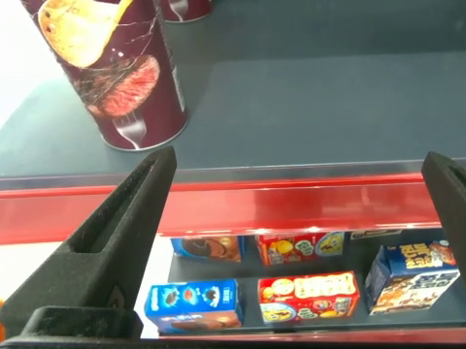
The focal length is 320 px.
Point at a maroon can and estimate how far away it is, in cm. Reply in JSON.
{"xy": [102, 33], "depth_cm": 16.9}
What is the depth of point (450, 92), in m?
0.256
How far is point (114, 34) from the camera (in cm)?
17.1
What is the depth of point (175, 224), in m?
0.219
